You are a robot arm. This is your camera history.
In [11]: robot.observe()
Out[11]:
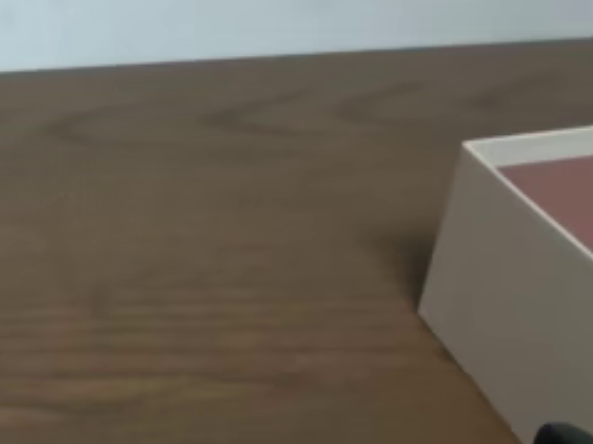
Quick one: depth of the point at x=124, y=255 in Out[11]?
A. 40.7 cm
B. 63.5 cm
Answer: A
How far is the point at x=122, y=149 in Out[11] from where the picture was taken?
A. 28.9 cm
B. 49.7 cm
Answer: B
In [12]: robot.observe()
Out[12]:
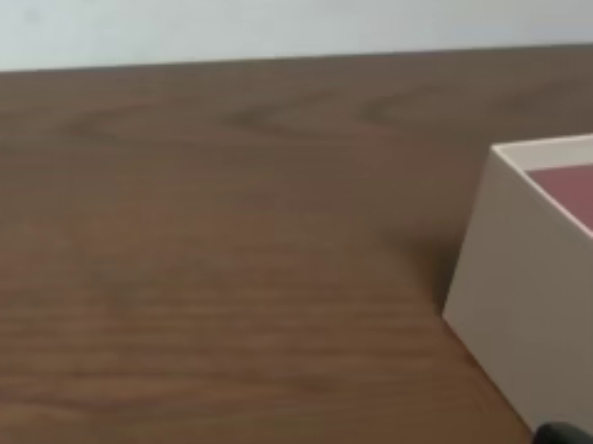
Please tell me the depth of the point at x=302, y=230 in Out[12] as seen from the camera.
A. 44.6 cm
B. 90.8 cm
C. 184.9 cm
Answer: A
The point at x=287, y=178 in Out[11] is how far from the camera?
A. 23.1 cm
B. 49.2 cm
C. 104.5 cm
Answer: B
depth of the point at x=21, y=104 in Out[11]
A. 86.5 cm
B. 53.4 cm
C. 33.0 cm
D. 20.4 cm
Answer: B
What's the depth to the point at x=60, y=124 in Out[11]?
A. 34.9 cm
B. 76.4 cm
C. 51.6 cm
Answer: C
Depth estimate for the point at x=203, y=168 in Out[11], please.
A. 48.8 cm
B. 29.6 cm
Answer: A
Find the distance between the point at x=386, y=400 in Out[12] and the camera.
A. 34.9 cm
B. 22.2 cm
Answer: A
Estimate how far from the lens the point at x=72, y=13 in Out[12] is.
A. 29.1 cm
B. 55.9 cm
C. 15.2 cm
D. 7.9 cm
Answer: B
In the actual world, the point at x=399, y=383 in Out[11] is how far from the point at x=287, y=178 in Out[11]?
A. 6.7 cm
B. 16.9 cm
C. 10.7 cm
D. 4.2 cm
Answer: B
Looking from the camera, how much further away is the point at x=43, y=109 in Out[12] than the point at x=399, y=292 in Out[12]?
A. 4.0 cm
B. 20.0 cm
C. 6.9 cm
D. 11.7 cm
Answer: D
